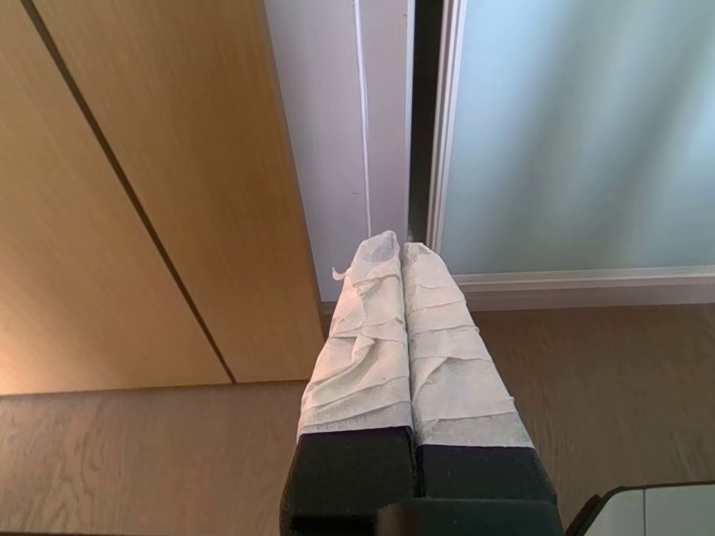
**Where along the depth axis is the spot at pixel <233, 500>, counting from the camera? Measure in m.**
Roughly 0.789 metres.

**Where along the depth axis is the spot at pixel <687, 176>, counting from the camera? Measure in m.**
Roughly 0.741 metres.

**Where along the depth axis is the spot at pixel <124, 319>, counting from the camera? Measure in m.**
Roughly 0.695 metres.

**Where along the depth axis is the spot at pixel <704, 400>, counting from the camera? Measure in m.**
Roughly 0.854 metres.

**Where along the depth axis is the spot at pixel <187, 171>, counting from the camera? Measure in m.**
Roughly 0.498 metres.

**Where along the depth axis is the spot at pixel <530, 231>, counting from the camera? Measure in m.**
Roughly 0.830 metres.

